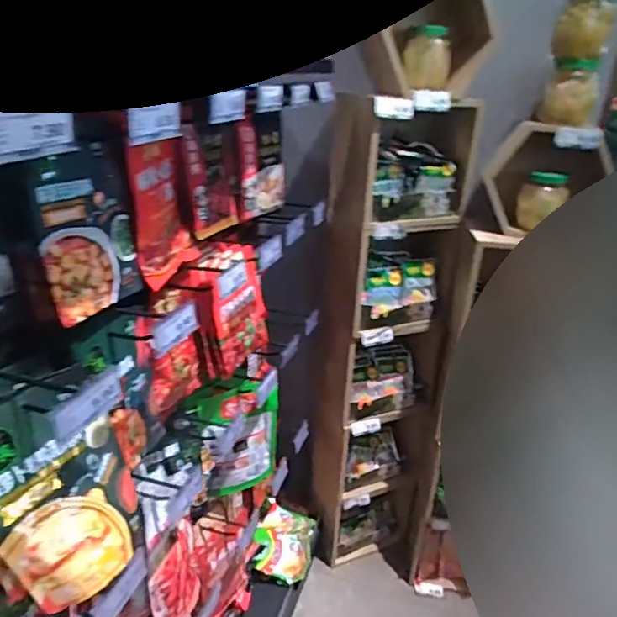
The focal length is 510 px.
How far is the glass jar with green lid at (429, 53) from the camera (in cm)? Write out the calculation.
Endpoints: (427, 24), (427, 89)
True size ≈ 15.4 cm
Size in pixels = 89 - 24 = 65 px
Depth = focal length * true size / size in pixels = 510 * 15.4 / 65 = 120.8 cm
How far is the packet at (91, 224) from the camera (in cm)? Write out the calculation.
Endpoints: (62, 153), (104, 309)
True size ≈ 21.5 cm
Size in pixels = sqrt((104 - 62)^2 + (309 - 153)^2) = 162 px
Depth = focal length * true size / size in pixels = 510 * 21.5 / 162 = 67.7 cm
